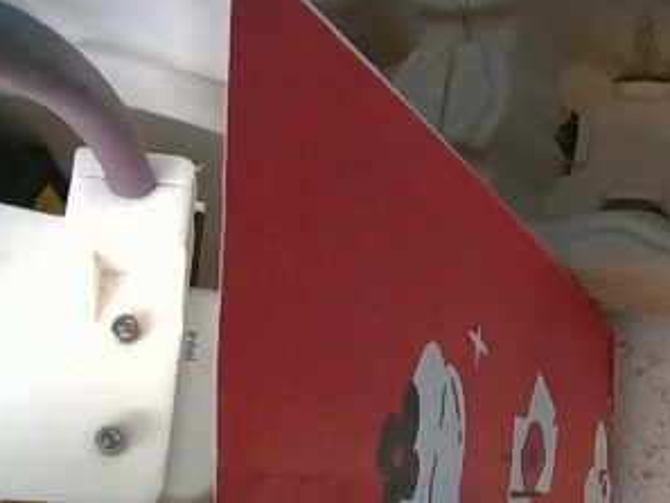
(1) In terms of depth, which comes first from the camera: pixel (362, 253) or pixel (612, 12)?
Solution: pixel (362, 253)
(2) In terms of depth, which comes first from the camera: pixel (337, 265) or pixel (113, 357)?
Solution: pixel (337, 265)
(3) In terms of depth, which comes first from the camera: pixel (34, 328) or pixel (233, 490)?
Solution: pixel (233, 490)
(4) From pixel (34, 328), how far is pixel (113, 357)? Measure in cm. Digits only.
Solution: 1.5
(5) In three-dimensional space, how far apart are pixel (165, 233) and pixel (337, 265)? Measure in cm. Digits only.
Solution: 7.5
